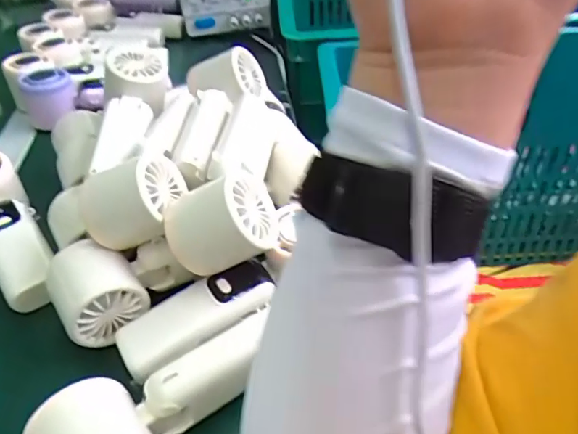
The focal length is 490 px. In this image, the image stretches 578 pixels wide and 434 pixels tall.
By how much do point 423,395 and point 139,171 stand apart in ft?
0.76

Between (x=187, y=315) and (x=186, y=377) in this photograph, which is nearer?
(x=186, y=377)

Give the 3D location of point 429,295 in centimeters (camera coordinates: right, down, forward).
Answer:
(4.3, 2.4, 15.1)

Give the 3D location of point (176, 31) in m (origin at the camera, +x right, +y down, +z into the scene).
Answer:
(-0.175, -0.288, 0.763)

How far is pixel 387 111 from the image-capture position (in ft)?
0.47

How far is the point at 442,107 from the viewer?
13.9cm

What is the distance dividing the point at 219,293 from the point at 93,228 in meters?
0.10

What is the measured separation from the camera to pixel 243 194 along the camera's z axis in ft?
1.00

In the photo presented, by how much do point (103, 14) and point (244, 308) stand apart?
2.024 ft

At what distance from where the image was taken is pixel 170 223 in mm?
312

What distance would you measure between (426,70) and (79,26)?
28.26 inches

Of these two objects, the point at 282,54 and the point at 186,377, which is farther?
the point at 282,54

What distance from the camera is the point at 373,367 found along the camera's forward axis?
14.7cm

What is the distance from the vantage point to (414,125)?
0.14 meters

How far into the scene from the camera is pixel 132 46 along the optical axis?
27.77 inches

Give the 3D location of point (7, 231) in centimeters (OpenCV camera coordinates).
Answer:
(-22.2, 1.1, 38.8)

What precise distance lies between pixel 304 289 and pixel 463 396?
66 mm

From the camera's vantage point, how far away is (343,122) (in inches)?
6.02

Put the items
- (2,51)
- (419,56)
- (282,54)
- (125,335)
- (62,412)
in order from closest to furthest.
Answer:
(419,56)
(62,412)
(125,335)
(282,54)
(2,51)

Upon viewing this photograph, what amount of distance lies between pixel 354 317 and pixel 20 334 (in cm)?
31.1

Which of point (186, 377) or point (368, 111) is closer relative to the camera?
point (368, 111)

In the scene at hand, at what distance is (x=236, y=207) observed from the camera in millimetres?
296

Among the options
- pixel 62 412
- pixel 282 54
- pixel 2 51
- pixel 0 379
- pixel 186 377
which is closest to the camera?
pixel 62 412
